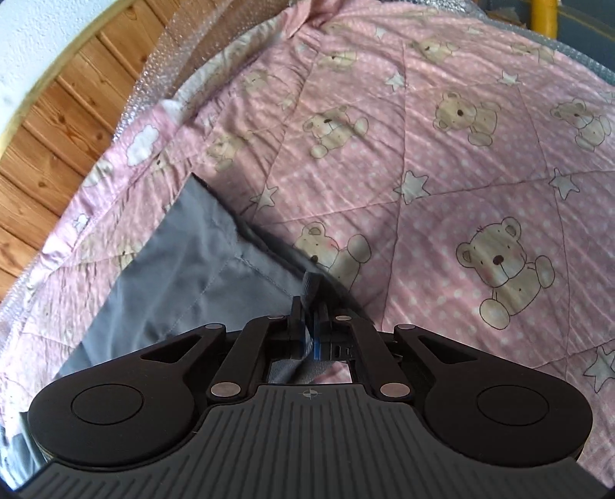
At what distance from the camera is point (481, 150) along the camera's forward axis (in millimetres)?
175

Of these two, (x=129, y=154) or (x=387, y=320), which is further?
(x=129, y=154)

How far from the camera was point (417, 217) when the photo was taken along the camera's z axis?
176 millimetres

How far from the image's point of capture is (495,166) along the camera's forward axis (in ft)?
0.545

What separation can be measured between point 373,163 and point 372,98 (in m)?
0.082

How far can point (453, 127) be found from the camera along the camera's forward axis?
0.625 feet

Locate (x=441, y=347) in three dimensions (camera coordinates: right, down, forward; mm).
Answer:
(40, 28, 78)

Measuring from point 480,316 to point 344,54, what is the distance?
12.46 inches

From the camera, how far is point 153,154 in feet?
1.096

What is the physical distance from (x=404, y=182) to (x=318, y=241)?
7.4 cm

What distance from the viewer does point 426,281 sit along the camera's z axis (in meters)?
0.159

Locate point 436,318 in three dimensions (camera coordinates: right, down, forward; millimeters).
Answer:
(70, 36, 149)

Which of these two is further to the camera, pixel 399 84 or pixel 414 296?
pixel 399 84

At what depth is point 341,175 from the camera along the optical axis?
0.695 ft

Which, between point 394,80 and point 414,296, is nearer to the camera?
point 414,296

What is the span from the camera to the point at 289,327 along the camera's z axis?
0.104 m

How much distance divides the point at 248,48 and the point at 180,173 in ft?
0.746
